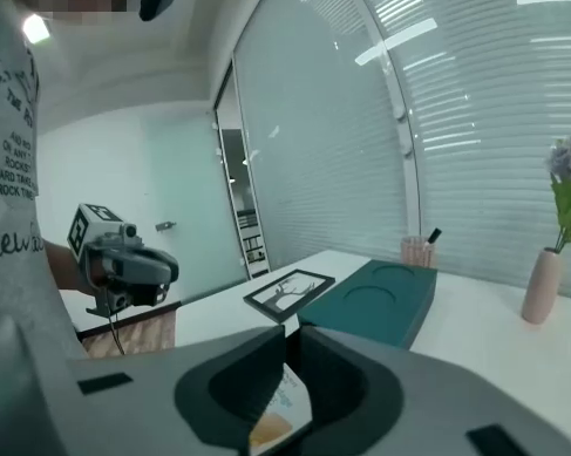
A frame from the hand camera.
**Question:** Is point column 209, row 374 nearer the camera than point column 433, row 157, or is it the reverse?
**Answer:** point column 209, row 374

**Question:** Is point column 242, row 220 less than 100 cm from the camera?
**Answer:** no

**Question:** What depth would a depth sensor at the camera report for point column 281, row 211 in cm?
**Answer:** 104.1 cm

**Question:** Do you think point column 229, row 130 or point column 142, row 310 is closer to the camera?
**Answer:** point column 142, row 310

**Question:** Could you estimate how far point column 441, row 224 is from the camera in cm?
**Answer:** 36.0 cm

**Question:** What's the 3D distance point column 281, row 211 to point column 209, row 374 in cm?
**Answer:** 100.2 cm

